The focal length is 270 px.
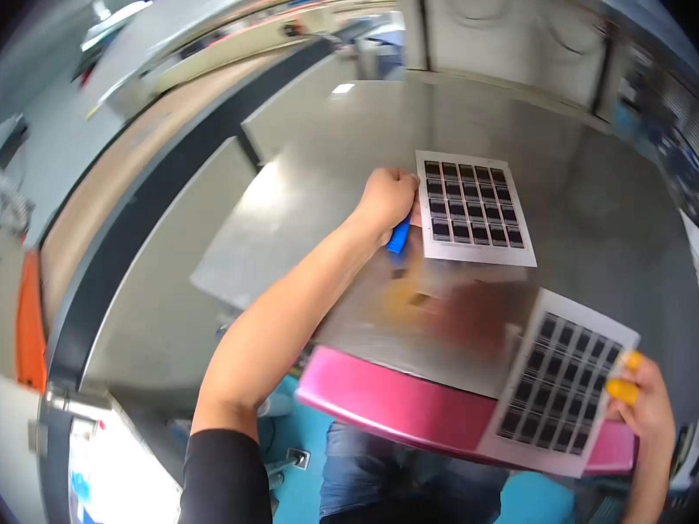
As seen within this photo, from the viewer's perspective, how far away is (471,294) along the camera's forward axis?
29.4 cm

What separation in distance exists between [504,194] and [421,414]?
0.308 metres

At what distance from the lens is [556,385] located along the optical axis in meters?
0.196

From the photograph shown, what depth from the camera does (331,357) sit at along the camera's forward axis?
0.284 metres

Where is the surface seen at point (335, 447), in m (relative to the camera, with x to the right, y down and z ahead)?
(-0.031, 0.409, 0.489)

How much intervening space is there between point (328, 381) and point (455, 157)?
35.3 centimetres

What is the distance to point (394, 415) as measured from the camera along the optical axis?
24.7 centimetres

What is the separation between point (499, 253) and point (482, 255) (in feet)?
0.083

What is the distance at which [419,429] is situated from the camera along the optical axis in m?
0.236

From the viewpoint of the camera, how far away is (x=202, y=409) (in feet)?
0.669

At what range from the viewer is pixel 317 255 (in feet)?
0.857

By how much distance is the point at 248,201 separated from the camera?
45.1 centimetres

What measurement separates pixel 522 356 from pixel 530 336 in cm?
2.2

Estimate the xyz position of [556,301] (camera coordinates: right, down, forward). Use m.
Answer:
(0.215, 0.038, 0.214)

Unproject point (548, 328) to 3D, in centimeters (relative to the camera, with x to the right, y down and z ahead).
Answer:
(20.4, 6.6, 21.2)

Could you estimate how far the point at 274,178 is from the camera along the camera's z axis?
50.5 cm
